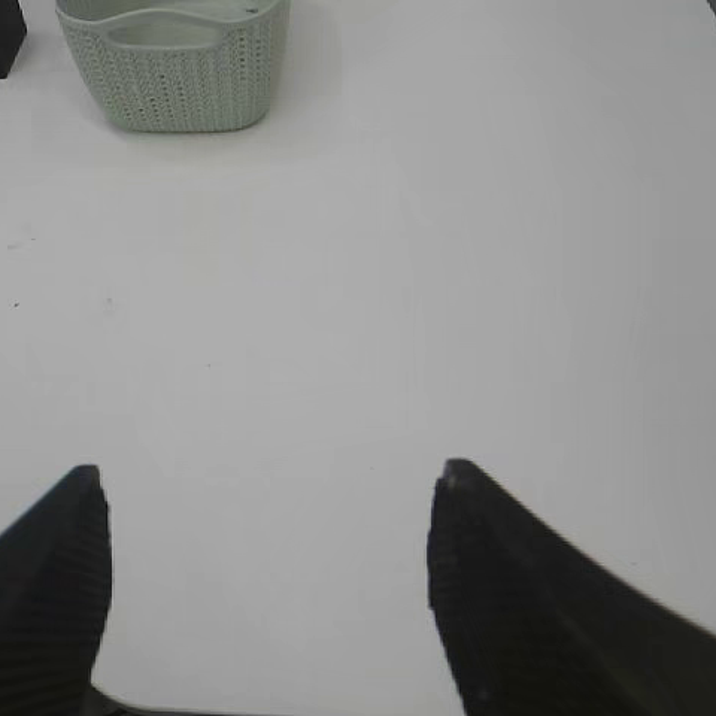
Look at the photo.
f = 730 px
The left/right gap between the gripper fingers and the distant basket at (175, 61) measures 5 cm to the left.
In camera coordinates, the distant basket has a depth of 47 cm.
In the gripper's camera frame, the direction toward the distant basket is up.
